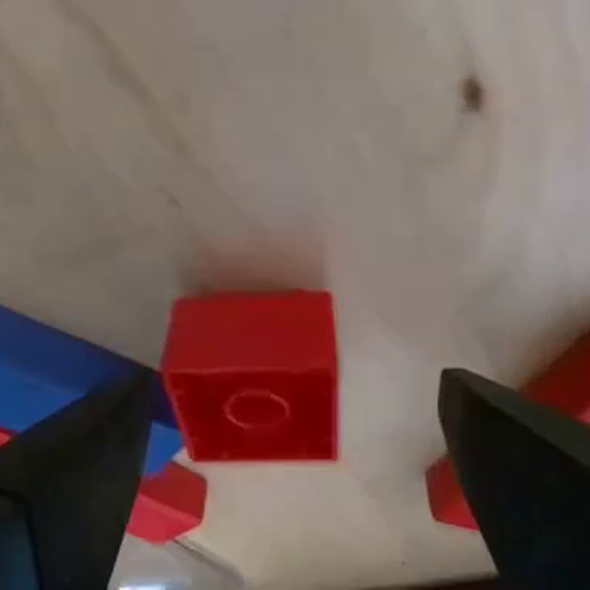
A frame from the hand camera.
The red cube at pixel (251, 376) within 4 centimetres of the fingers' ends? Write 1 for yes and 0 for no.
1
